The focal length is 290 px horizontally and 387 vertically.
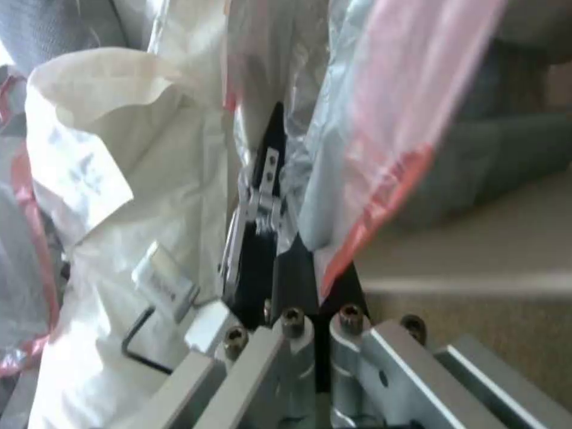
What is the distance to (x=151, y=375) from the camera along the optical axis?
38.4cm

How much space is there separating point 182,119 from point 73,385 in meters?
0.29

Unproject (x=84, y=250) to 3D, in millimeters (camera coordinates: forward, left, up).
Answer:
(397, 273, -36)

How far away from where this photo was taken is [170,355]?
0.40m

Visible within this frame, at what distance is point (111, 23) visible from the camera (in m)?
0.54

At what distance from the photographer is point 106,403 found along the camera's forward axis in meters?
0.36

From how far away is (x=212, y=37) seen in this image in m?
0.50

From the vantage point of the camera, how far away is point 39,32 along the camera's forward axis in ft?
1.57

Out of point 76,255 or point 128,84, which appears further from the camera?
point 76,255

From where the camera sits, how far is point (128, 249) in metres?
0.38

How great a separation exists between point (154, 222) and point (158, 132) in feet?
0.30

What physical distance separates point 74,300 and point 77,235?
0.07 m

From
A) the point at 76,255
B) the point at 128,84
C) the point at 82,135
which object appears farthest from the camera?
the point at 76,255

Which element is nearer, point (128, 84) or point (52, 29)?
point (128, 84)

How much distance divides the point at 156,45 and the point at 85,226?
0.787 feet

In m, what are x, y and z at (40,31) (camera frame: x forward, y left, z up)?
(0.480, 0.403, 0.225)

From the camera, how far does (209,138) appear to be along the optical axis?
1.392 ft

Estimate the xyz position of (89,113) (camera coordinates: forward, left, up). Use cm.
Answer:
(31.6, 21.2, 8.2)

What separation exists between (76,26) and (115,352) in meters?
0.40

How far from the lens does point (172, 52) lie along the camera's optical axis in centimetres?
47.3

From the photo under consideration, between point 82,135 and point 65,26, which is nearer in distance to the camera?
point 82,135

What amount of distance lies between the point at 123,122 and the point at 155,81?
0.05 meters

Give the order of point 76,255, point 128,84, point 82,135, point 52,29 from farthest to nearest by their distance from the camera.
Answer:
point 52,29, point 76,255, point 128,84, point 82,135
